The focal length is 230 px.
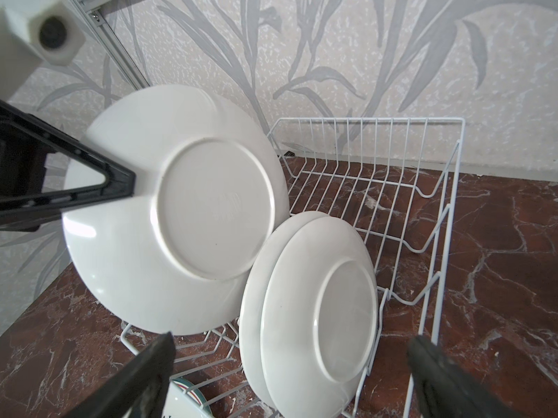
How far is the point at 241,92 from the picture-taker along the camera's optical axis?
599mm

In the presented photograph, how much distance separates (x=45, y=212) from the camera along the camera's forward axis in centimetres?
13.6

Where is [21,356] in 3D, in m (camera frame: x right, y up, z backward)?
(-0.522, -0.280, -0.493)

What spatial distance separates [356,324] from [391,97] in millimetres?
386

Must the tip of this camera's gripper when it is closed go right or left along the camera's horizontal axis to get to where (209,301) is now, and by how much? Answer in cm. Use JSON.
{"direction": "left", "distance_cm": 5.9}

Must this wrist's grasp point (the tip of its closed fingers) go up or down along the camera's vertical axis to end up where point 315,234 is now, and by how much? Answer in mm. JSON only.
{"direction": "up", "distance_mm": 27}

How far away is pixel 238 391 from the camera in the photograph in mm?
328

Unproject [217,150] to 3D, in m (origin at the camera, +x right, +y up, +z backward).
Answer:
(-0.051, 0.045, -0.198)

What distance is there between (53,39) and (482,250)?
50.3 cm

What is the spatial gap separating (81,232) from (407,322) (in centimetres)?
36.1

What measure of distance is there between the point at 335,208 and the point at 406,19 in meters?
0.30

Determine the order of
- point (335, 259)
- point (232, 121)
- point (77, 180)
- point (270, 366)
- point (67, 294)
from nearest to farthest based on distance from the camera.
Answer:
point (77, 180) → point (270, 366) → point (232, 121) → point (335, 259) → point (67, 294)

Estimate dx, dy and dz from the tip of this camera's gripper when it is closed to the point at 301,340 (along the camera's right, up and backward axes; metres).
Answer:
(0.017, -0.053, -0.103)

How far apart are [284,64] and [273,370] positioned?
0.50 meters

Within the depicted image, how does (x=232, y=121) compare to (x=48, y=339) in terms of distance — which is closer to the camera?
(x=232, y=121)

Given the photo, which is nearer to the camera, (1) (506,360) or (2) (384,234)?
(1) (506,360)

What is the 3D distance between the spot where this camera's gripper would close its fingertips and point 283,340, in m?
0.11

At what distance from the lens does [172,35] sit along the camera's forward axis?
0.57 metres

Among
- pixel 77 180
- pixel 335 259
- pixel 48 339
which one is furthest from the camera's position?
pixel 48 339

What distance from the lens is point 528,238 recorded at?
0.32 meters

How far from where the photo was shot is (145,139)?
0.17 meters

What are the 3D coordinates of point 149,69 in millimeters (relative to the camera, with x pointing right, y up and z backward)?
(-375, 380, -698)

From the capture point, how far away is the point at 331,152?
59.1 centimetres

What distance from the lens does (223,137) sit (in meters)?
0.20

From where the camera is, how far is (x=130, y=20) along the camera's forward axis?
1.960 ft

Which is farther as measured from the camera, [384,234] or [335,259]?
[384,234]

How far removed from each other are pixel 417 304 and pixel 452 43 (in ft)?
1.18
